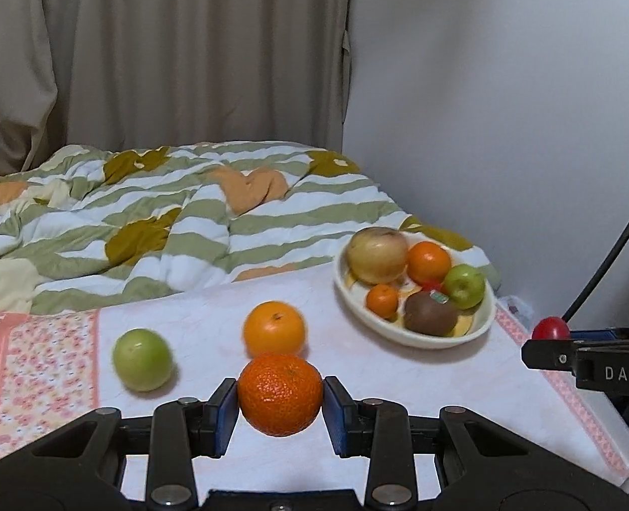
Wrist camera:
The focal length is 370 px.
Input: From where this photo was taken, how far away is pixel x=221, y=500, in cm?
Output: 5.5 cm
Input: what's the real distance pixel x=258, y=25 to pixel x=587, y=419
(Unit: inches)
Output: 58.0 in
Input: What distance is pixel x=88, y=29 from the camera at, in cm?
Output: 92.6 cm
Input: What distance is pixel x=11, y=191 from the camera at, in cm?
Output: 80.5 cm
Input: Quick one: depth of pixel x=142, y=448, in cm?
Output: 8.7 cm
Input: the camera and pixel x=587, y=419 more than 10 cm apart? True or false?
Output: true
